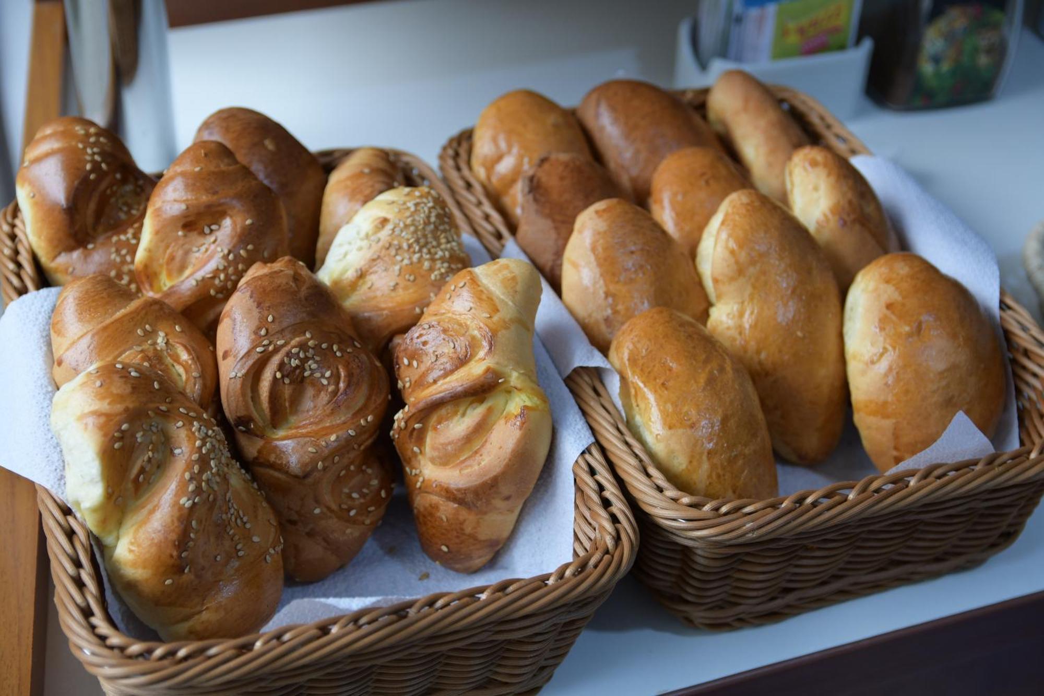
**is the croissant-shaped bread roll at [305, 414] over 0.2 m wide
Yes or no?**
no

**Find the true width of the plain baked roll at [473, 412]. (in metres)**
0.059

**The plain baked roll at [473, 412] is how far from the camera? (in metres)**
0.611

